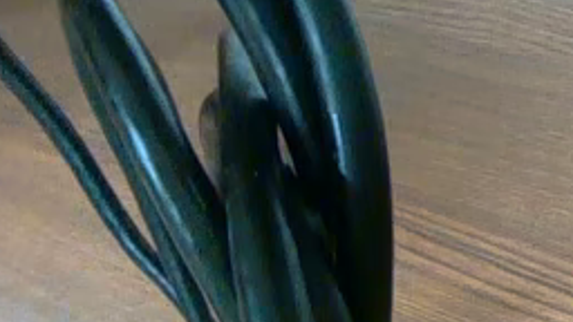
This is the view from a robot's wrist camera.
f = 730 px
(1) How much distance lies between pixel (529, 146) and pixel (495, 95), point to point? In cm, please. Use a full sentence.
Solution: The segment joining pixel (529, 146) and pixel (495, 95) has a length of 4.5 centimetres.
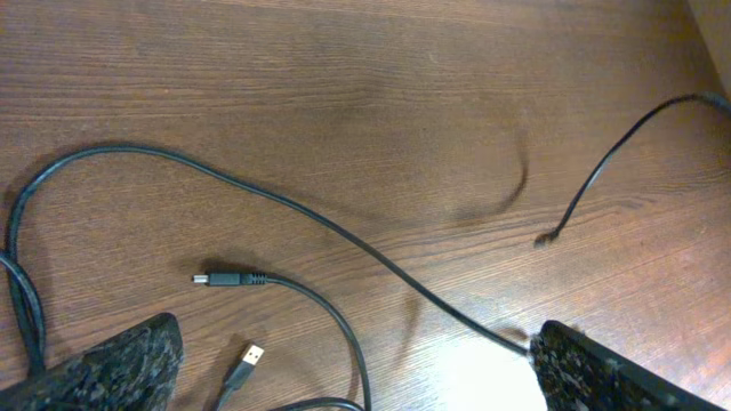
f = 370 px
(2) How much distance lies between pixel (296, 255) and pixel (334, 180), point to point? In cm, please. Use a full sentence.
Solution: The segment joining pixel (296, 255) and pixel (334, 180) has a length of 7.5 centimetres.
